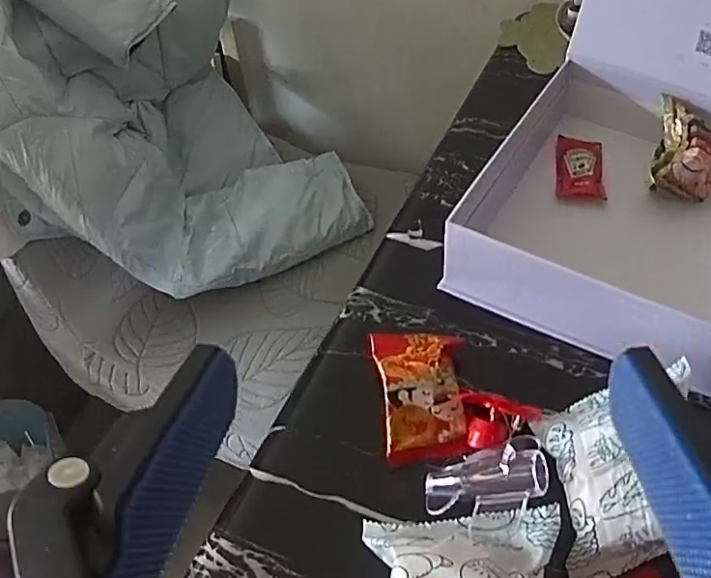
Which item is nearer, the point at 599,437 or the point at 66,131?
the point at 599,437

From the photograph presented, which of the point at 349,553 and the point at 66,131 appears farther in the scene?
the point at 66,131

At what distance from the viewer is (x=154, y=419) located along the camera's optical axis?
0.307 feet

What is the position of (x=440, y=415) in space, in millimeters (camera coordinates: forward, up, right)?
(303, -66, 42)

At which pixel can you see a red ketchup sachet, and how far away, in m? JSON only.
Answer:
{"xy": [579, 168], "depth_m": 0.422}

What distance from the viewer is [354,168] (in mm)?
896

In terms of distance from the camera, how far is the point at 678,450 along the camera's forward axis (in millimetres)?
80

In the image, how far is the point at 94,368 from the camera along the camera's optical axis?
2.248ft

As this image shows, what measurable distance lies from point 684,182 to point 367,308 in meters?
0.239

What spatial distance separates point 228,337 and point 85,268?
20.2 cm

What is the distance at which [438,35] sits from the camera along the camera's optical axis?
0.721m

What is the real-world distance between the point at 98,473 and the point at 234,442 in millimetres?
595

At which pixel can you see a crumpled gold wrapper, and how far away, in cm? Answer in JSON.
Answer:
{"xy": [687, 149], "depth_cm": 36.8}

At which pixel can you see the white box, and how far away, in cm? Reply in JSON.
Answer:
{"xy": [637, 265], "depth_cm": 36.6}

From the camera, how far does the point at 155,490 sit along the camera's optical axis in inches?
3.24

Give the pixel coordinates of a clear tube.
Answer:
(487,477)

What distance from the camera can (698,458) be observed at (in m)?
0.076

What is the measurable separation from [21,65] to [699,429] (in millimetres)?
653

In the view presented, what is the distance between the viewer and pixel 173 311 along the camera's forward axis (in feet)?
2.397

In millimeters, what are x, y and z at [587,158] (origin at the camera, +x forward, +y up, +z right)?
(427, 99, 179)

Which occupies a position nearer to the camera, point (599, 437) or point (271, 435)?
point (599, 437)
